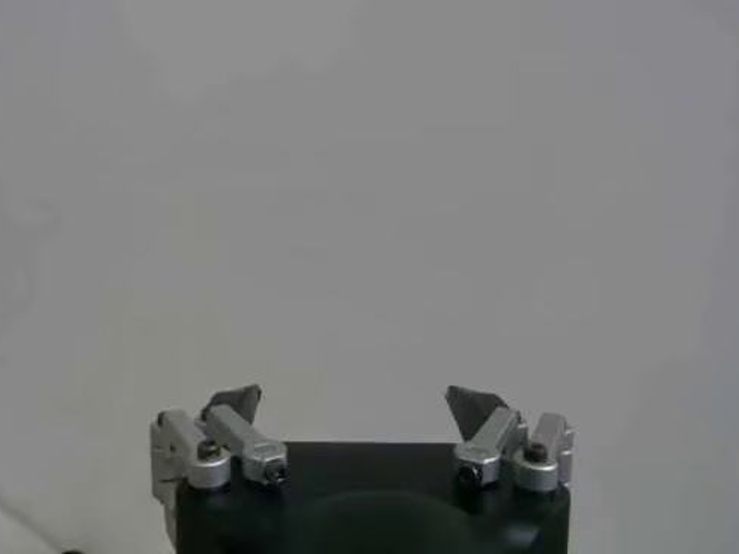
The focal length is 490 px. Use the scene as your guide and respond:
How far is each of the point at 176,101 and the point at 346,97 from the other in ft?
0.59

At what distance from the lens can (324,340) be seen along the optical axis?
413 mm

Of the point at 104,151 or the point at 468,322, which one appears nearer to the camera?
the point at 468,322

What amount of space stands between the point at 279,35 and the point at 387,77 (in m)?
0.11

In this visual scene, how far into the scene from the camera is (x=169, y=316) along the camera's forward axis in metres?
0.47

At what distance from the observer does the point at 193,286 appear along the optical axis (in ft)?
1.50

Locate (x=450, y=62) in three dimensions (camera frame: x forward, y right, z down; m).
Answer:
(0.373, 0.060, -0.160)

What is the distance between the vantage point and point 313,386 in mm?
417

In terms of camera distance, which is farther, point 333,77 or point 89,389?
point 89,389

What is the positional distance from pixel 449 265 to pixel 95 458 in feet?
1.42

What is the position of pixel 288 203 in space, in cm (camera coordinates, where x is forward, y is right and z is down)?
(42.2, -7.1, -6.3)

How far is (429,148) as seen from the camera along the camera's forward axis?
1.246ft

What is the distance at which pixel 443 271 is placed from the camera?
379mm

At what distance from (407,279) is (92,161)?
1.203 feet

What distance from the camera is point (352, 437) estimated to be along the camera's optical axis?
407 mm

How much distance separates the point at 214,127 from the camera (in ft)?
1.47

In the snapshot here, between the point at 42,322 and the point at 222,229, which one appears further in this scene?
the point at 42,322

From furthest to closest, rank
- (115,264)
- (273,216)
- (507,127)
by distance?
(115,264) > (273,216) > (507,127)

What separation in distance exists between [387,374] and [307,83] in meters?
0.25

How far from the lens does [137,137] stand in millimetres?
480

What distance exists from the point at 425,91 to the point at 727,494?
33.8cm

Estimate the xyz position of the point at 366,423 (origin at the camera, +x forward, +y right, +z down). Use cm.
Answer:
(40.3, -0.3, 12.0)

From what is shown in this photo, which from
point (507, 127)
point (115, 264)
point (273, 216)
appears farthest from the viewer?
point (115, 264)
